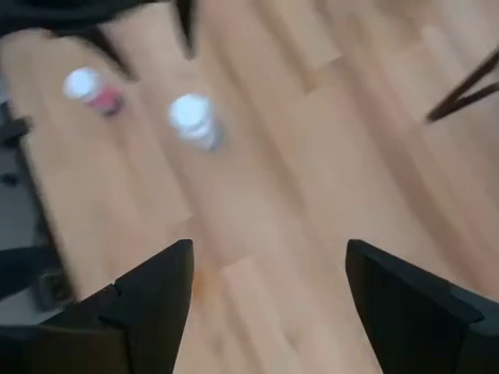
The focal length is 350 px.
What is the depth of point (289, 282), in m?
0.430
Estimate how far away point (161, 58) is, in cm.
50.5
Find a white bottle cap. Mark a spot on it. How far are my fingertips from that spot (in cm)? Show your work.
Where the fingertips would meet: at (274, 252), depth ≈ 10.9 cm
White bottle cap: at (81, 83), depth ≈ 43.2 cm
Forward = object depth − fingertip depth = 43.2 − 10.9 = 32.3 cm
Right of the fingertips ≈ -21.1 cm
Down from the fingertips ≈ -15.7 cm
Total distance = √(forward² + right² + down²) = √(32.3² + (-21.1)² + (-15.7)²) = 41.7 cm
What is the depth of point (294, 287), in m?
0.428
